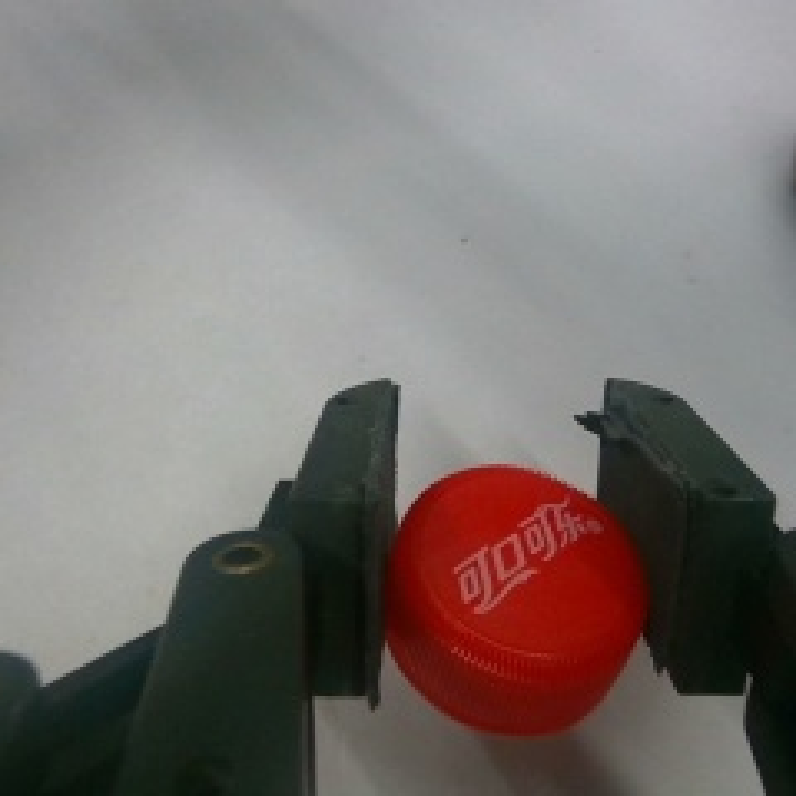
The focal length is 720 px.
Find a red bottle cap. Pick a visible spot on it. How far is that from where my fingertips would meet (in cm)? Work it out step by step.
Where the fingertips would meet: pixel (493, 439), depth ≈ 11.2 cm
Red bottle cap: pixel (515, 598), depth ≈ 7.6 cm
Ahead = object depth - fingertip depth = 7.6 - 11.2 = -3.6 cm
Right of the fingertips ≈ 0.0 cm
Down from the fingertips ≈ 1.5 cm
Straight-line distance = √(ahead² + right² + down²) = √((-3.6)² + 0.0² + 1.5²) = 3.9 cm
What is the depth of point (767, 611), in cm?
7.0
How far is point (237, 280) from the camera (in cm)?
14.1
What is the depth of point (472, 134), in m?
0.157
